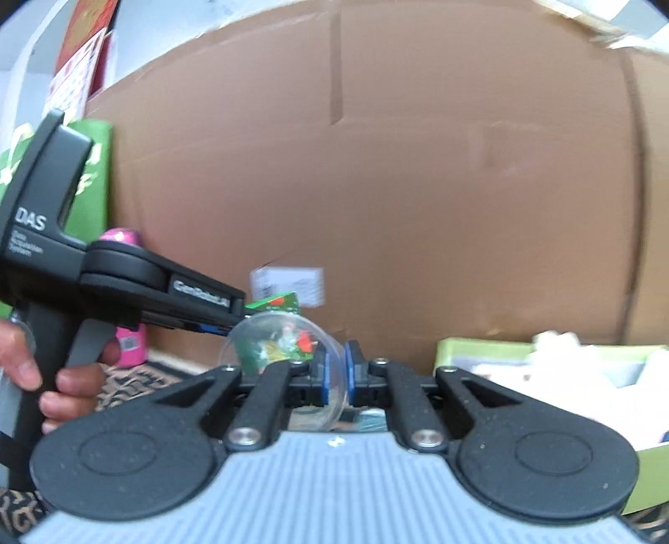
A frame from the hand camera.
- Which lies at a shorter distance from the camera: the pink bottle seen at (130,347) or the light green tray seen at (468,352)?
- the light green tray
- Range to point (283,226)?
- 326mm
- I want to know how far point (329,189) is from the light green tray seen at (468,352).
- 217mm
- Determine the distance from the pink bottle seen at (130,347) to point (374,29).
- 513mm
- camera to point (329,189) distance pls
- 302mm
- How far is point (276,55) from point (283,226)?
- 201mm
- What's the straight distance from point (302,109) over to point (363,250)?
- 162mm
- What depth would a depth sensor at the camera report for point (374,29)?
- 246mm
